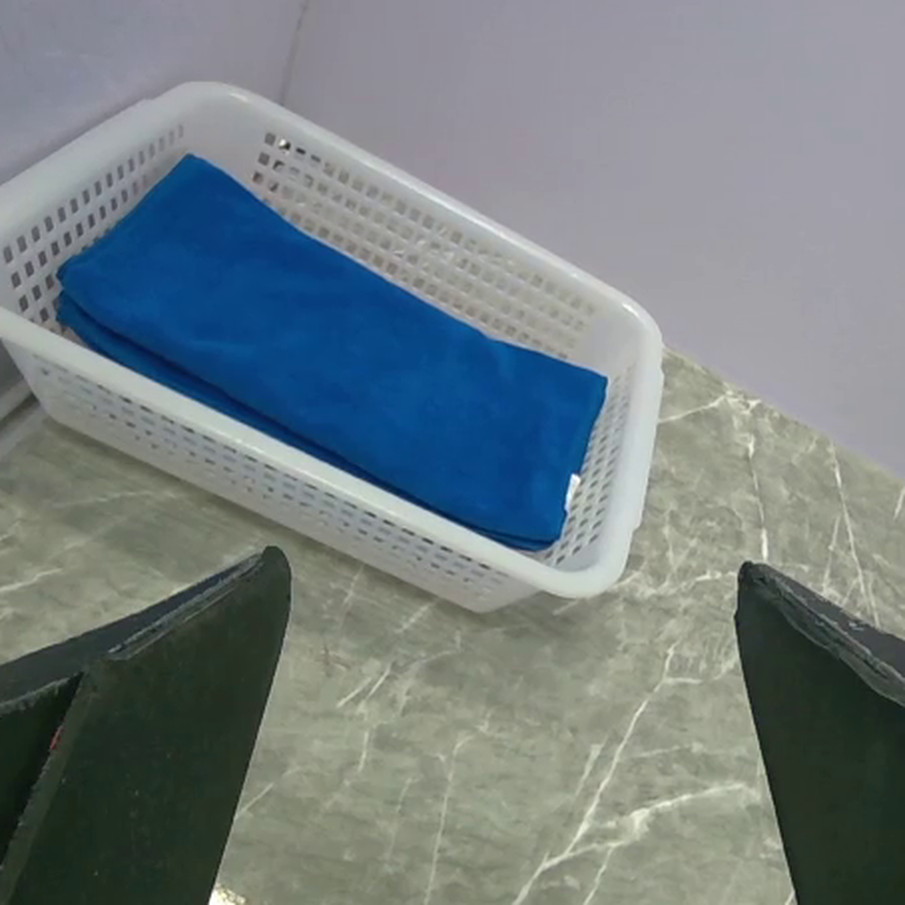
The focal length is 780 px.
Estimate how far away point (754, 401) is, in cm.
74.5
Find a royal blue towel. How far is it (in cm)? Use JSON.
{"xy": [206, 294], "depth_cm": 44.4}
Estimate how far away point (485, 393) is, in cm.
49.4
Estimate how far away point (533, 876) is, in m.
0.391
